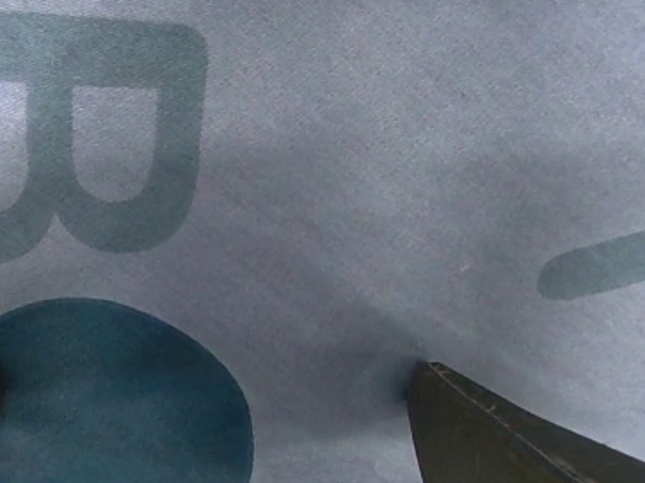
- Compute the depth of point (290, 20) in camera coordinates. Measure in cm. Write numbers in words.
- twelve centimetres
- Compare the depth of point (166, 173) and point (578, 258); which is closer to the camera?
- point (166, 173)
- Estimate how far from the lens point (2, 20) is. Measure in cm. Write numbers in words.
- eleven centimetres
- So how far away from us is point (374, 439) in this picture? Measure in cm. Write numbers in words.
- fifteen centimetres
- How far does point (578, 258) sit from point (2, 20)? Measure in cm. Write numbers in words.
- eleven centimetres
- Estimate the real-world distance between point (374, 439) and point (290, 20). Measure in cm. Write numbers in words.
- nine centimetres
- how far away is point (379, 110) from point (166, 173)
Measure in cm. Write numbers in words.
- four centimetres
